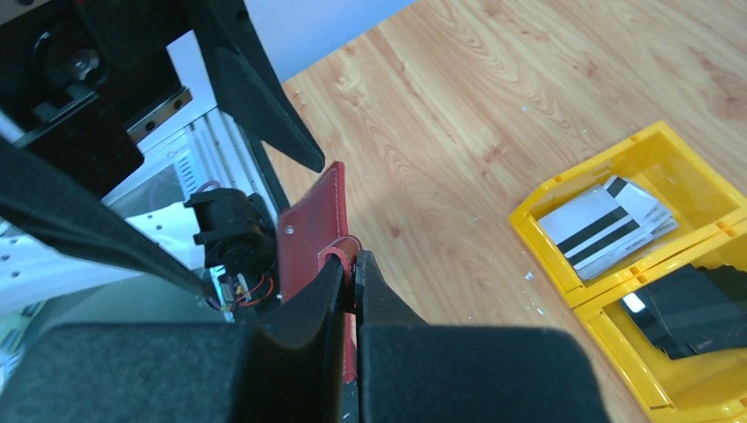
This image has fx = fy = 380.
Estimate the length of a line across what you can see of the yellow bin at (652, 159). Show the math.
Real size ≈ 12.1 cm
Opposite edges: (598, 154), (656, 264)
Apparent size = sqrt((656 - 598)^2 + (264 - 154)^2) = 124 px
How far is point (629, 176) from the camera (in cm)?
45.0
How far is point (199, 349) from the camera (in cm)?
3.3
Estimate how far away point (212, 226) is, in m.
0.412
